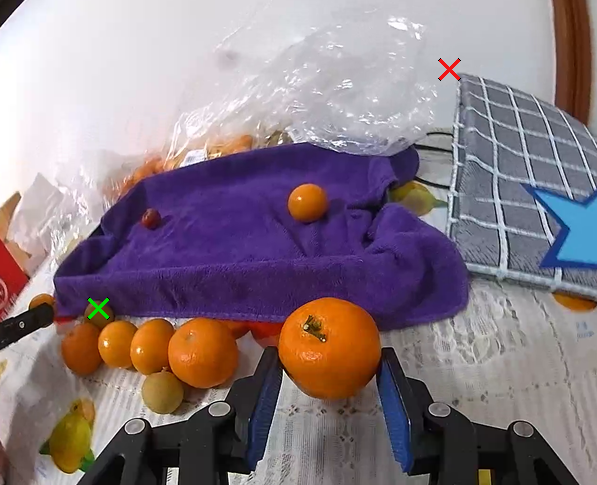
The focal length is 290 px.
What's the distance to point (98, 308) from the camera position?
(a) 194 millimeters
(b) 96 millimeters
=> a
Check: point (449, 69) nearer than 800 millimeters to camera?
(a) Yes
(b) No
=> a
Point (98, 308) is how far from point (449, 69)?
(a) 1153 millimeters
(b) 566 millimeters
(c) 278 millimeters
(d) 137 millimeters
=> b
